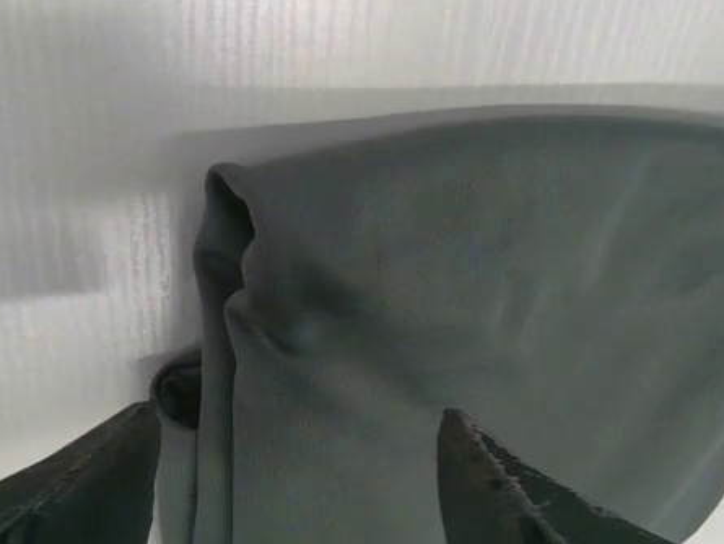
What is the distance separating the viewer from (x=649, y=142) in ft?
0.641

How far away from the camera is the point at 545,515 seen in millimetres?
88

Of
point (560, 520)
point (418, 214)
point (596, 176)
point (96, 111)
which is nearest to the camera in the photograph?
point (560, 520)

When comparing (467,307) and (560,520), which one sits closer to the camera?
(560,520)

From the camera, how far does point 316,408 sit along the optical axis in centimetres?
18.4

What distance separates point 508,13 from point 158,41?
88 millimetres

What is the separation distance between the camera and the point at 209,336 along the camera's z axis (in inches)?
6.42

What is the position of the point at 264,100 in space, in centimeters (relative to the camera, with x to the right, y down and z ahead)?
(-2.3, -4.0, 16.1)

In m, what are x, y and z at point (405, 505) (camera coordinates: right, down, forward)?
(0.013, 0.076, 0.225)

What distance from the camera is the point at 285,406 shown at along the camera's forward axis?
180mm

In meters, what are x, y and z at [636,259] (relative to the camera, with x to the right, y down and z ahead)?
(0.082, -0.004, 0.215)

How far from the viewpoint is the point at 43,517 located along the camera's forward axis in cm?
8.3

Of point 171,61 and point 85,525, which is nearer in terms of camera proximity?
point 85,525

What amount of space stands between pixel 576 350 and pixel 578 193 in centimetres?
5.8

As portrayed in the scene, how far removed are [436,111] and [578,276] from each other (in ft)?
0.215

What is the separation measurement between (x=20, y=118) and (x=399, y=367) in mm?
111

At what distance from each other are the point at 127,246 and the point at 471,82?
0.315 feet

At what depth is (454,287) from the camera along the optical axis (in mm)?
183

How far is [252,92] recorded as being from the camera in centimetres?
15.9

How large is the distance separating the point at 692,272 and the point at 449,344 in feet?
0.297

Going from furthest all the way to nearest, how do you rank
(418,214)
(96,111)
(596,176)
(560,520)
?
(596,176) → (418,214) → (96,111) → (560,520)

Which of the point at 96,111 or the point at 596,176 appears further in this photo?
the point at 596,176

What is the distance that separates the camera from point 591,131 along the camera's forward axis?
0.186m
